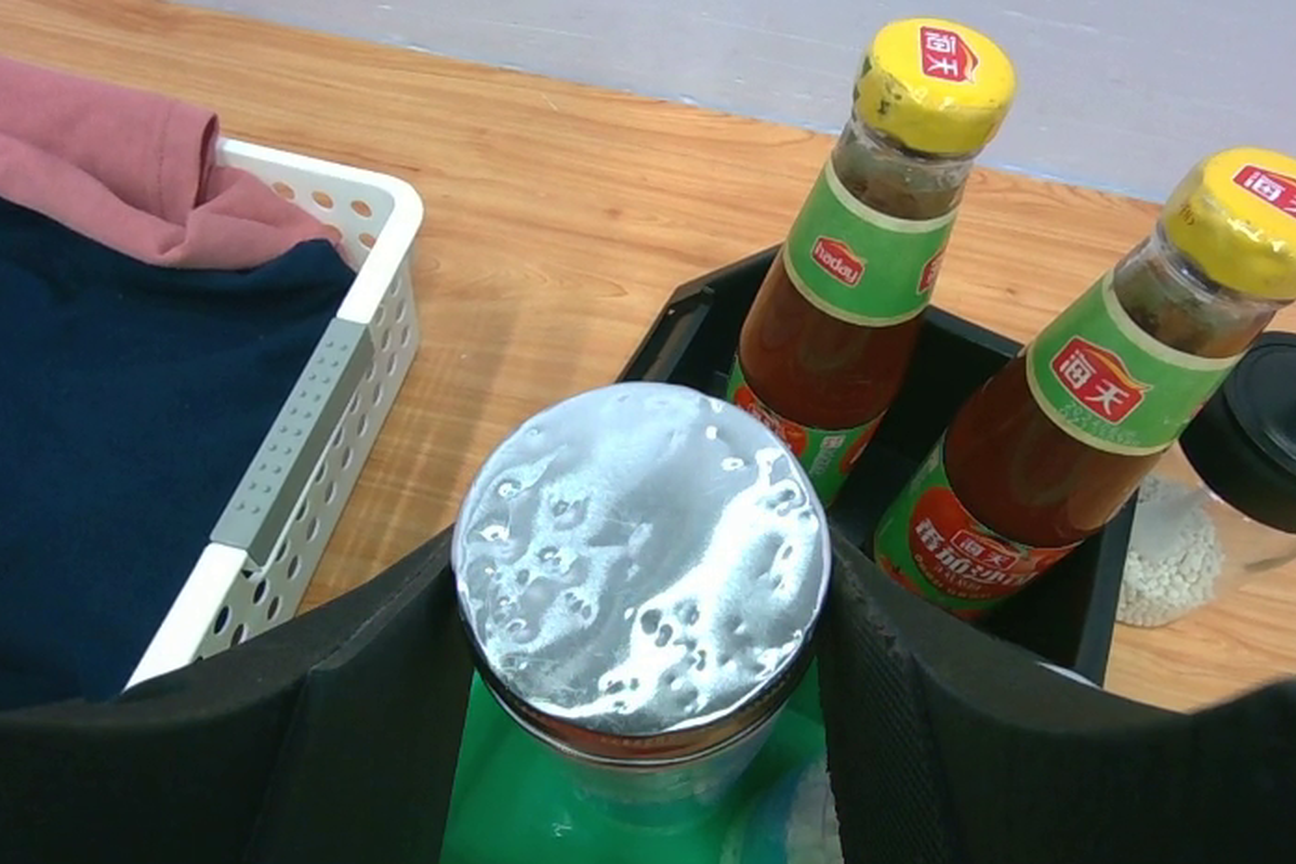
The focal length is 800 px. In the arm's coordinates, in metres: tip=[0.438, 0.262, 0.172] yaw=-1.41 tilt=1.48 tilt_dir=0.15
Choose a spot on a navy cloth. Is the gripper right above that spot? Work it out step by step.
Navy cloth: at (99, 370)
Going straight down, the gripper lands at: (643, 545)
Offset right in the image ≈ -0.177 m
Offset up in the image ≈ 0.099 m
Image right, in the arm's axes = (cos(yaw), sin(yaw)) = (cos(-1.41), sin(-1.41)) = (0.160, -0.987)
Image up, in the arm's axes = (-sin(yaw), cos(yaw)) = (0.987, 0.160)
Move = offset right × image right + offset up × image up = -0.177 × (0.160, -0.987) + 0.099 × (0.987, 0.160) = (0.069, 0.191) m
Target = tip + move = (0.438, 0.262) + (0.069, 0.191) = (0.507, 0.453) m
Length of the move = √(0.069² + 0.191²) = 0.203 m
Lined up (within 0.02 m)? 0.203 ≥ 0.02, so no
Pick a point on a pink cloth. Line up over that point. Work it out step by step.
Pink cloth: at (77, 147)
Going straight down, the gripper lands at: (643, 545)
Offset right in the image ≈ -0.198 m
Offset up in the image ≈ 0.172 m
Image right, in the arm's axes = (cos(yaw), sin(yaw)) = (cos(-1.41), sin(-1.41)) = (0.160, -0.987)
Image up, in the arm's axes = (-sin(yaw), cos(yaw)) = (0.987, 0.160)
Move = offset right × image right + offset up × image up = -0.198 × (0.160, -0.987) + 0.172 × (0.987, 0.160) = (0.138, 0.223) m
Target = tip + move = (0.438, 0.262) + (0.138, 0.223) = (0.576, 0.485) m
Length of the move = √(0.138² + 0.223²) = 0.262 m
Lined up before the move (within 0.02 m)? 0.262 ≥ 0.02, so no
